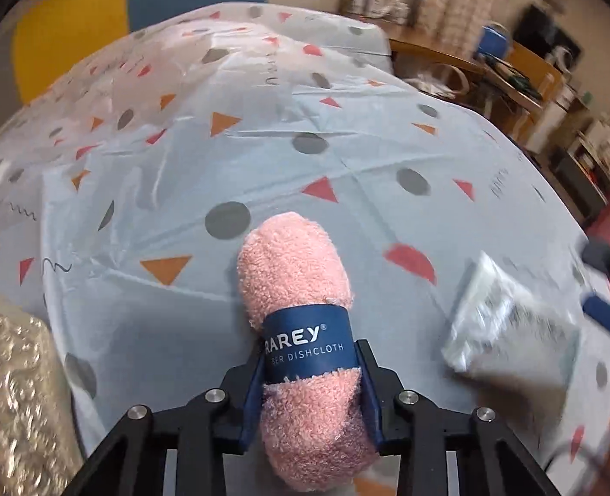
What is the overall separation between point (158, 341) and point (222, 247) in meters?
0.07

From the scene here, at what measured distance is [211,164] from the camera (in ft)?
0.65

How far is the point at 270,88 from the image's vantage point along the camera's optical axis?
23.6 cm

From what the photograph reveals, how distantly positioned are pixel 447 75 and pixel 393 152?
0.84 metres

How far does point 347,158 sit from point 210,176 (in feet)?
0.37

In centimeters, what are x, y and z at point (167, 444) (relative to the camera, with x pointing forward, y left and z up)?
(5.7, 4.4, -5.9)

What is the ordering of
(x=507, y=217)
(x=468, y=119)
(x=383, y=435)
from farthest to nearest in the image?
(x=468, y=119)
(x=507, y=217)
(x=383, y=435)

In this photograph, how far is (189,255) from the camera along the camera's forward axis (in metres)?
0.16

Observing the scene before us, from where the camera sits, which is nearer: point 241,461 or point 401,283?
point 241,461

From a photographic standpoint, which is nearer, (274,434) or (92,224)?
(274,434)

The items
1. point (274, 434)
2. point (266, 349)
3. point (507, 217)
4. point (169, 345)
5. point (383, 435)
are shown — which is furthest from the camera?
point (507, 217)

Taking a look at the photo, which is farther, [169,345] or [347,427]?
[169,345]

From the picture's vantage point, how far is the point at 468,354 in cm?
12.2

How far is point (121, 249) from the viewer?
151 mm

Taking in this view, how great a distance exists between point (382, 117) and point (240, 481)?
13.30 inches

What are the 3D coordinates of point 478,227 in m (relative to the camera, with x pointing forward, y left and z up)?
(0.194, -0.149, 0.021)

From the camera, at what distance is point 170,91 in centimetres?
23.3

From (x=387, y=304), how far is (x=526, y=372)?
9.9 centimetres

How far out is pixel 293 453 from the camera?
0.07m

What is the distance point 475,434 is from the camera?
0.168 ft

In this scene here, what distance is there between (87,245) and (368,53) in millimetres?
609

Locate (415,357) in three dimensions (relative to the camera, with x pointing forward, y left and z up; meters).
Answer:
(0.133, -0.064, -0.062)

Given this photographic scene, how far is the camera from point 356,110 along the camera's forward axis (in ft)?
0.87
